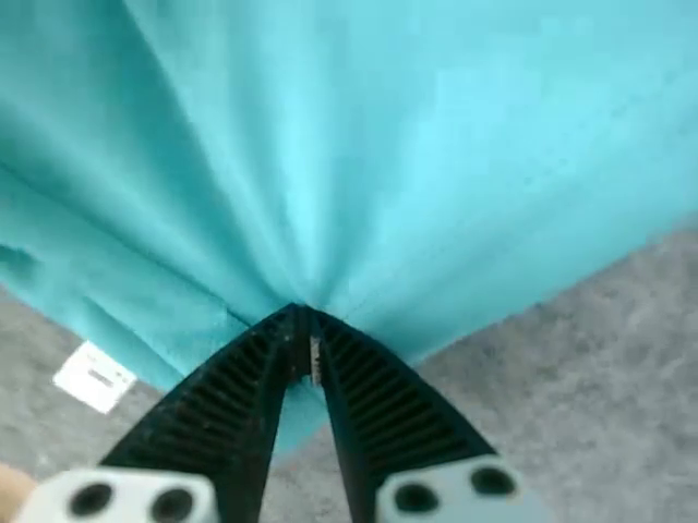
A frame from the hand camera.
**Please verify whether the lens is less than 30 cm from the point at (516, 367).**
yes

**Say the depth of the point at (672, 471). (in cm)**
Its depth is about 14 cm.

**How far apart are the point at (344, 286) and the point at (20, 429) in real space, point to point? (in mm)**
About 119 mm, straight-line.

